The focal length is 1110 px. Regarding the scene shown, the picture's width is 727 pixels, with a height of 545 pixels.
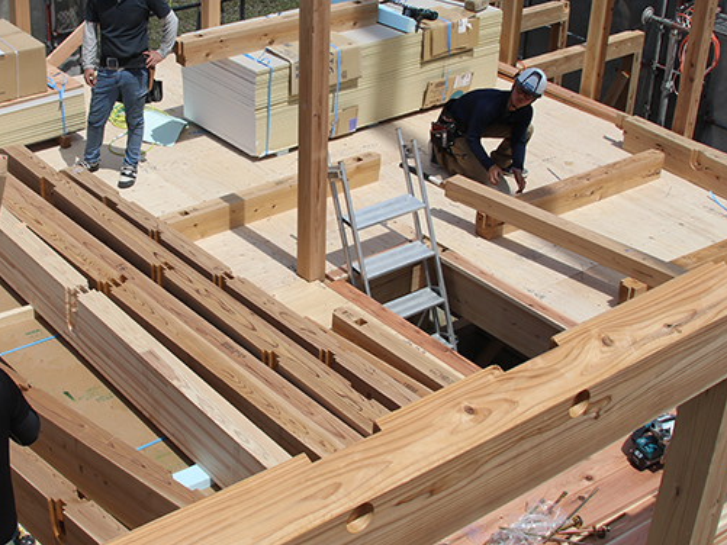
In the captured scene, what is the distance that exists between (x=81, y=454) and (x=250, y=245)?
2929 millimetres

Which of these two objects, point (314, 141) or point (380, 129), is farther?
point (380, 129)

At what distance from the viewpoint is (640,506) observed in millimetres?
4988

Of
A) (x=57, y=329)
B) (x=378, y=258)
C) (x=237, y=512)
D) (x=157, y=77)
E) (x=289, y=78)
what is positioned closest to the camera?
(x=237, y=512)

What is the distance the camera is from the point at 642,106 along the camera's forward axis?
1252cm

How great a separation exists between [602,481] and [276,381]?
1638mm

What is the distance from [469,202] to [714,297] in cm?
551

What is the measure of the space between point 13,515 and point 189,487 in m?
1.27

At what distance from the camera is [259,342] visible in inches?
235

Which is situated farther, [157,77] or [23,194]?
[157,77]

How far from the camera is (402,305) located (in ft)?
24.1

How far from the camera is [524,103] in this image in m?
8.19

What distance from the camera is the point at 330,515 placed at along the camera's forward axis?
2094 millimetres

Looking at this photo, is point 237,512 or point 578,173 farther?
point 578,173

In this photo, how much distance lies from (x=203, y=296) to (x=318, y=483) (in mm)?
4280

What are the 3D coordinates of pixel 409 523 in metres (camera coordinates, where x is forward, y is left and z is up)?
(2.26, -0.09, -0.50)

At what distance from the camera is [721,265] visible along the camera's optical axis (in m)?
2.87

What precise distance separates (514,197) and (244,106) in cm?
236

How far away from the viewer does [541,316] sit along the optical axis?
23.9 feet

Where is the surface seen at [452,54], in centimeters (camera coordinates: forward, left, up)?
(997, -79, 196)

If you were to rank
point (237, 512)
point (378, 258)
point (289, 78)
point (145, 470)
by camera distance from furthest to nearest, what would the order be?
point (289, 78) → point (378, 258) → point (145, 470) → point (237, 512)

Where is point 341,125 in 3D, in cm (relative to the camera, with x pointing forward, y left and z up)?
(949, 19, 126)

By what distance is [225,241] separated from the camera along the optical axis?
8.07 m
